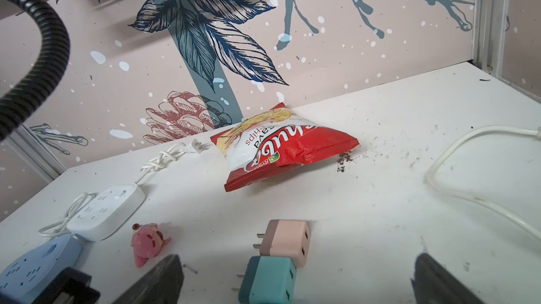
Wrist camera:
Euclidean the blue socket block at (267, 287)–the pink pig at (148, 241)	8in
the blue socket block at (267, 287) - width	2in
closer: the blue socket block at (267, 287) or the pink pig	the blue socket block
